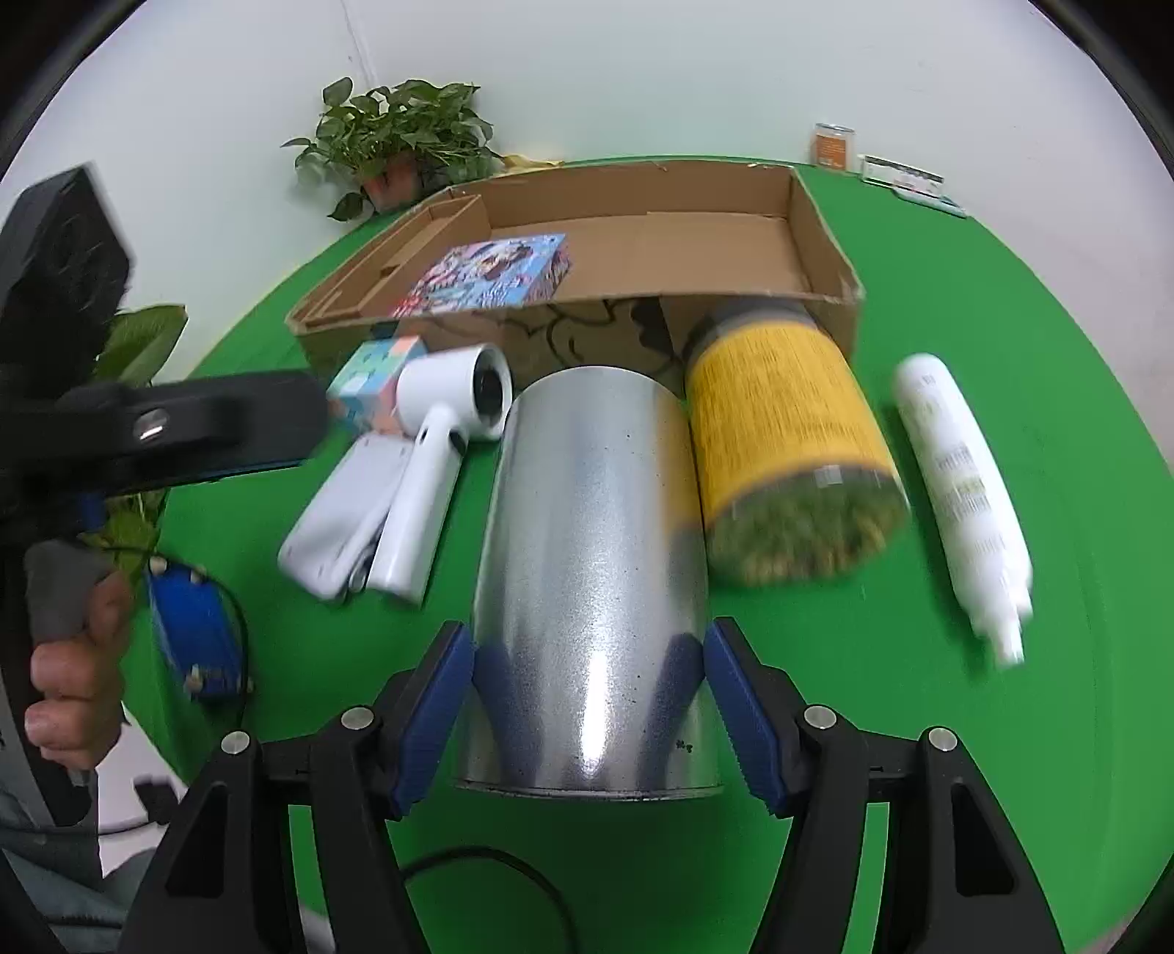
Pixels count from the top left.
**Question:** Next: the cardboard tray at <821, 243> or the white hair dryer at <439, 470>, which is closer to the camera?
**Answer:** The white hair dryer, it seems.

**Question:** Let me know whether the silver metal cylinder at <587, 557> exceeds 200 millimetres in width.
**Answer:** No

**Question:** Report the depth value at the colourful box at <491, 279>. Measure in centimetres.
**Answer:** 33.1 centimetres.

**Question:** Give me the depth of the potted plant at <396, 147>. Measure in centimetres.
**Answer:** The camera is 69.5 centimetres from the potted plant at <396, 147>.

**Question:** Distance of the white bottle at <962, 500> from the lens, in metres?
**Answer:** The depth is 0.146 metres.

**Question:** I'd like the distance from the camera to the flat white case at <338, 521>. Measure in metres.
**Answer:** Estimated at 0.228 metres.

